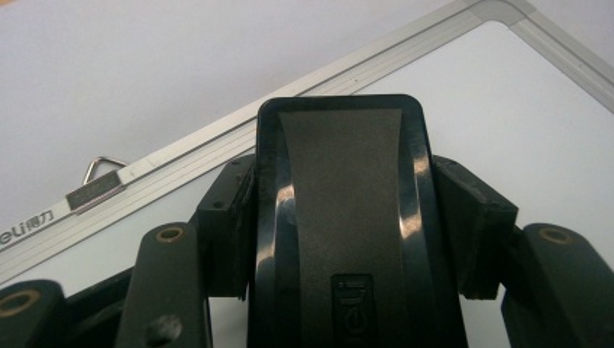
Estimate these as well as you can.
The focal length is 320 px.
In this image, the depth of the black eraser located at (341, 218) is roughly 0.08 m.
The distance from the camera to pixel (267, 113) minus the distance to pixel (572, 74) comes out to -0.04 m.
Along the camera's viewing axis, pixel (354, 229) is 0.07 m out.
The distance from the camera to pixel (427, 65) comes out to 0.14 m.
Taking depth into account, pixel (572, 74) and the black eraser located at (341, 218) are 0.13 m apart.
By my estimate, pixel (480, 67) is 0.14 m from the camera.
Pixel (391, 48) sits 0.14 m from the camera.
